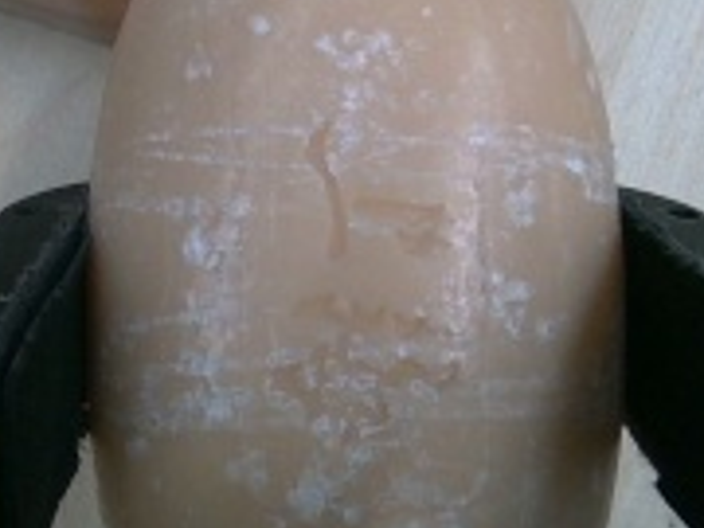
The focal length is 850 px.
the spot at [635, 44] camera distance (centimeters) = 16
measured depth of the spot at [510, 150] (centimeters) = 8
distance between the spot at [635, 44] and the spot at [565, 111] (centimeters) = 9
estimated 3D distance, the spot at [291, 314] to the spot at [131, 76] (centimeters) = 3
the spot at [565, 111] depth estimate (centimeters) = 8
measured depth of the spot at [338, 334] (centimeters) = 7
